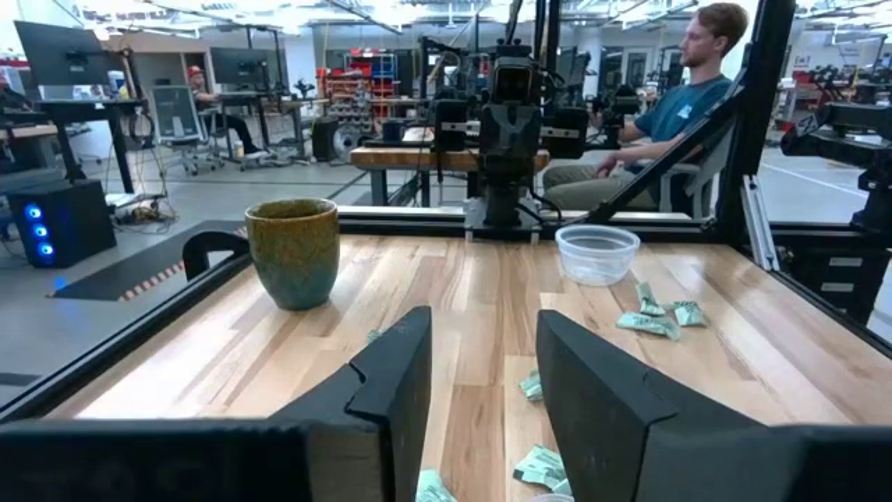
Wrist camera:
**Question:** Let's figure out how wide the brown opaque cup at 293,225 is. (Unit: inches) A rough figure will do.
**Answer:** 4

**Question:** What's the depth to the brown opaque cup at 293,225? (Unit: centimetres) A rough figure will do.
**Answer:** 48

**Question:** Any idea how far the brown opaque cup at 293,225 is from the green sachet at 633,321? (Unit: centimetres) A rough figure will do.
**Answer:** 38

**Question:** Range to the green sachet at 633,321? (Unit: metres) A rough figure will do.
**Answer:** 0.49

